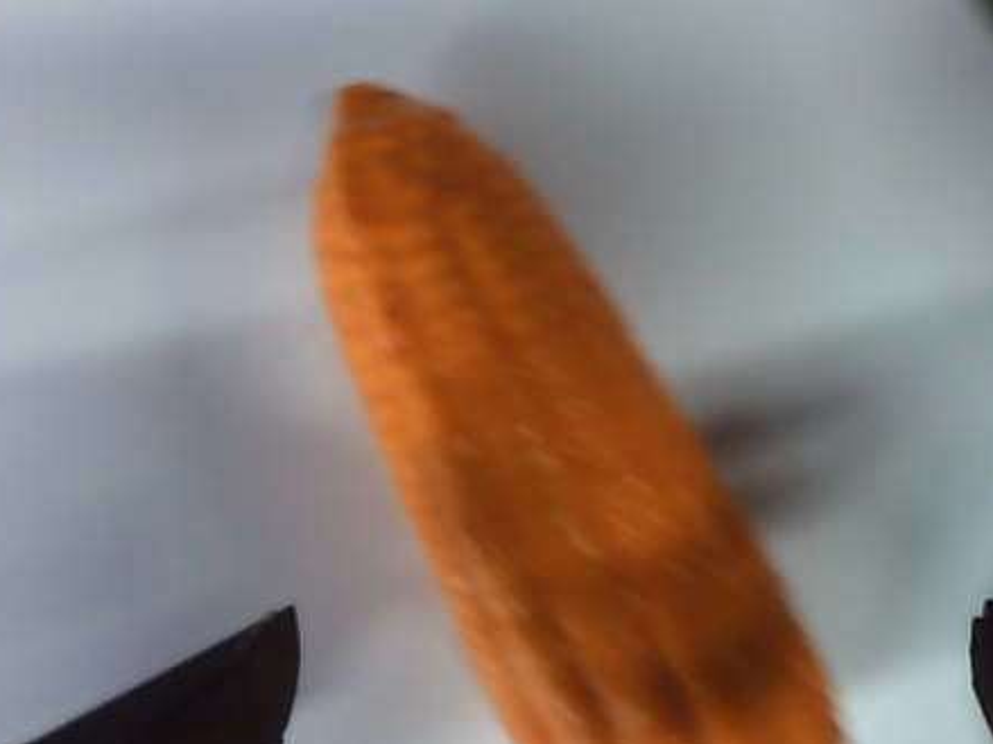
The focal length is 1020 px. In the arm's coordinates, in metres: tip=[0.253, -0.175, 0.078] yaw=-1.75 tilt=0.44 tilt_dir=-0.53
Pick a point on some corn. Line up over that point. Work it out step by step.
Corn: pixel (580, 546)
Where the gripper would land: (590, 595)
Gap right in the picture ≈ -0.007 m
Gap up in the picture ≈ 0.013 m
Picture right, in the arm's axes = (cos(yaw), sin(yaw)) = (cos(-1.75), sin(-1.75)) = (-0.178, -0.984)
Picture up, in the arm's axes = (-sin(yaw), cos(yaw)) = (0.984, -0.178)
Move = gap right * picture right + gap up * picture up = -0.007 * (-0.178, -0.984) + 0.013 * (0.984, -0.178) = (0.014, 0.005) m
New position = tip + move = (0.253, -0.175) + (0.014, 0.005) = (0.267, -0.170) m
Distance to move = sqrt(0.014^2 + 0.005^2) = 0.015 m
Already lined up (within 0.02 m)? 0.015 < 0.02, so yes
